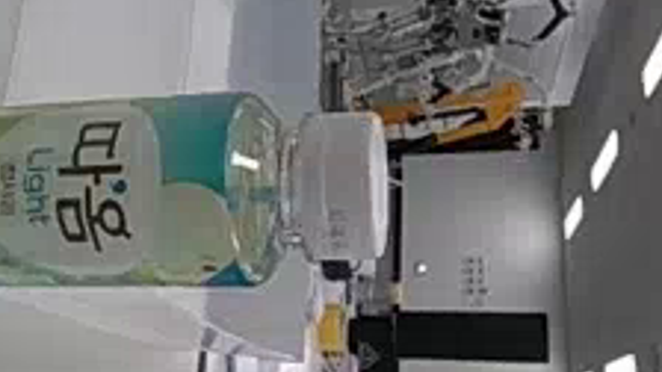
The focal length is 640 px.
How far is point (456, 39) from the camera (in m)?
4.026
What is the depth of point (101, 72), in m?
0.279
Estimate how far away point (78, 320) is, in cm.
34.6
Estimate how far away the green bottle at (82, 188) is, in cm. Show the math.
Real size: about 5.0 cm
Opposite edges: (82, 104), (82, 284)
Apparent size = 284 - 104 = 180 px
Distance = focal length * real size / apparent size = 640 * 5.0 / 180 = 17.8 cm
